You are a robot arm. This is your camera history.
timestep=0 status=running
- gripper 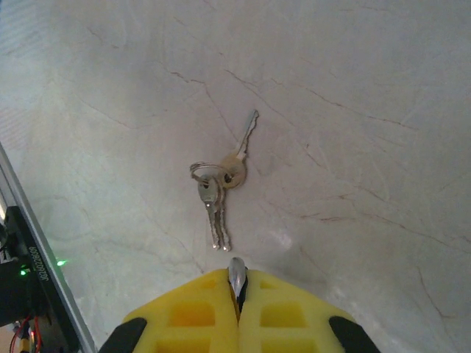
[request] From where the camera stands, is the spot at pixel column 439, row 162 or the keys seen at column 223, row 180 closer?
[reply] The spot at pixel column 439, row 162
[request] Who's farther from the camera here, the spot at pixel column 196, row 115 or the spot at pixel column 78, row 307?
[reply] The spot at pixel column 78, row 307
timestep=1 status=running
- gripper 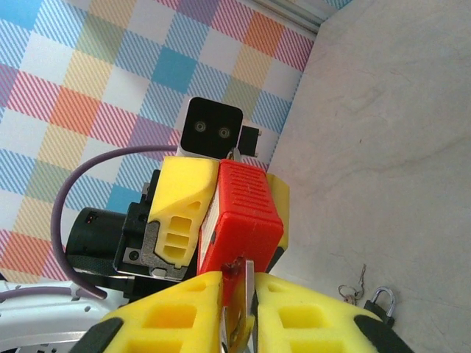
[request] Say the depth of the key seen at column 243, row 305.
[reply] 82 millimeters
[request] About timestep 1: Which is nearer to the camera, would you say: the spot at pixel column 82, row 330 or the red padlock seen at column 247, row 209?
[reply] The red padlock seen at column 247, row 209
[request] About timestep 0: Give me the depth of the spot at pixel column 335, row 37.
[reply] 111 millimeters
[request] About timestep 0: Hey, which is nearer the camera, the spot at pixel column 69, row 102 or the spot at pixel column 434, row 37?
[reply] The spot at pixel column 434, row 37
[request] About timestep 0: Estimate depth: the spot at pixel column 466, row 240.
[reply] 89 millimeters
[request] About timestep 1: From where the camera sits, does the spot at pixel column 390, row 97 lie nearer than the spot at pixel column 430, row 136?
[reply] No
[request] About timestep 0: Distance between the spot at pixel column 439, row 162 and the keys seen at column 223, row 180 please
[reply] 89 millimeters
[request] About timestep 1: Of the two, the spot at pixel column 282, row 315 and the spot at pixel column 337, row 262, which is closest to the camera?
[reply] The spot at pixel column 282, row 315
